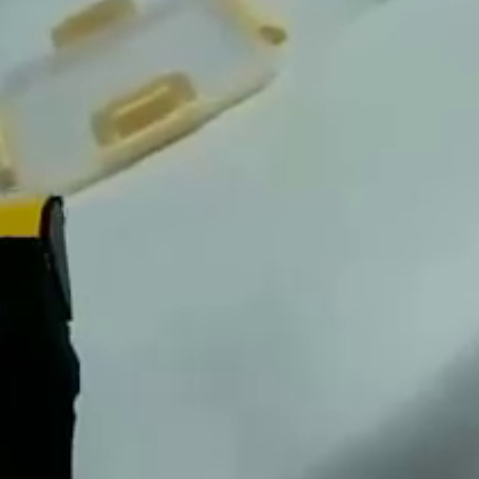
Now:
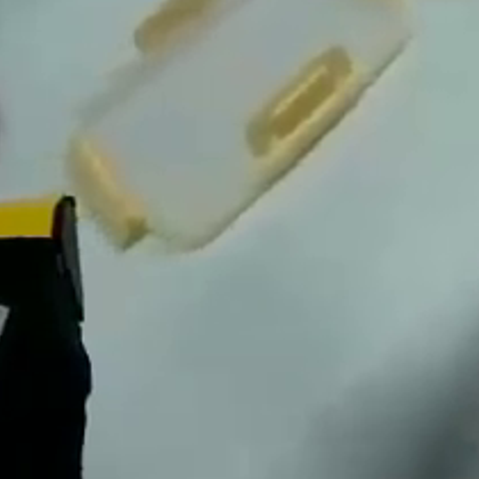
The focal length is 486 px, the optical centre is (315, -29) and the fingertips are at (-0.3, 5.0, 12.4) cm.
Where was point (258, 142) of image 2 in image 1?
[102, 134]
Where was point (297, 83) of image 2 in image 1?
[142, 94]
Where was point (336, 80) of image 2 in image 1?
[178, 100]
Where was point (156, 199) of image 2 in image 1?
[27, 160]
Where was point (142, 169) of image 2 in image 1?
[27, 136]
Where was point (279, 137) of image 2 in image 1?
[121, 135]
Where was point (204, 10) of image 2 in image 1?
[116, 23]
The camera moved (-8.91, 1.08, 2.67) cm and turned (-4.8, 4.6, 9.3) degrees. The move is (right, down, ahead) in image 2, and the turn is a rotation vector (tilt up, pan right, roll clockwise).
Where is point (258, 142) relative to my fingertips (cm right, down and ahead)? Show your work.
Match in image 1: (102, 134)
Lens distortion: too large to triangulate
Depth ~ 19.2 cm
Right of the camera ~ -2.4 cm
Down from the camera ~ 7.1 cm
Offset = (right, down, depth) - fingertips = (-2.4, 7.1, 19.2) - (-0.3, 5.0, 12.4) = (-2.1, 2.1, 6.8) cm
Between the fingers? no
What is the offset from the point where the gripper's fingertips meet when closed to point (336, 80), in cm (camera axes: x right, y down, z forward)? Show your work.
Match in image 1: (178, 100)
Lens distortion: significant, but it mostly cancels in the depth
With the camera's turn undone = (178, 100) rotated by (4.8, -4.6, -9.3) degrees = (158, 84)
Shift in x = 158 - 336 = -178 px
Pixels from centre = 158 - 315 = -157 px
Depth = (focal length * move right - pixels from centre * move ahead) / shift = (486 * (-8.91) - (-157) * 2.67) / (-178) = (-4330.26 - (-419.19)) / (-178) = -3911.07 / (-178) = 22.0 cm
Right of the camera = (x - centre x) * depth / focal length = (336 - 315) * 22.0 / 486 = 1.0 cm
Down from the camera = (y - centre y) * depth / focal length = (80 - (-29)) * 22.0 / 486 = 4.9 cm
Offset = (right, down, depth) - fingertips = (1.0, 4.9, 22.0) - (-0.3, 5.0, 12.4) = (1.3, -0.1, 9.6) cm
Between the fingers? no
